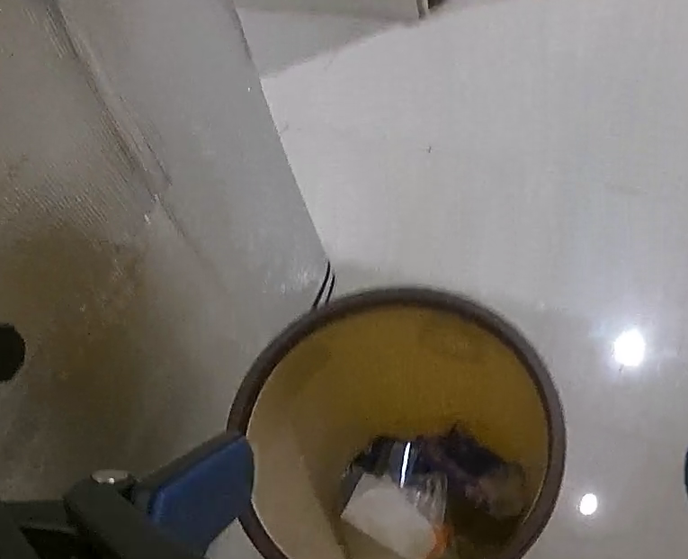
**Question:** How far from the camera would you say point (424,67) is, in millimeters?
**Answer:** Roughly 1085 mm.

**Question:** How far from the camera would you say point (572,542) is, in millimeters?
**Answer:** Roughly 636 mm.

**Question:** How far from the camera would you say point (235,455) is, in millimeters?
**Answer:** Roughly 128 mm.

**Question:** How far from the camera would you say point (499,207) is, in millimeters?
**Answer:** Roughly 893 mm.

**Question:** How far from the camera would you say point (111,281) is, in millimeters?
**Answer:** Roughly 480 mm.

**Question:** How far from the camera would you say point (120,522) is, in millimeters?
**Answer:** Roughly 83 mm.

